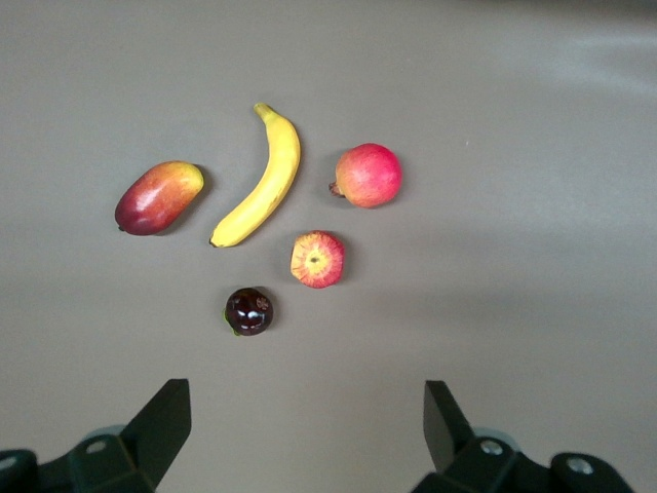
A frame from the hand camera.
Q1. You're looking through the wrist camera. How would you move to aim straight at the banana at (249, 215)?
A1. 3.6 inches to the left / 3.0 inches up

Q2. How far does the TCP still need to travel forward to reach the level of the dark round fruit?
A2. 12.7 inches

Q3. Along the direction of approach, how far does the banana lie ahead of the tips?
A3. 13.1 inches

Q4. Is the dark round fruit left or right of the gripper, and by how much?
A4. 3.6 inches to the left

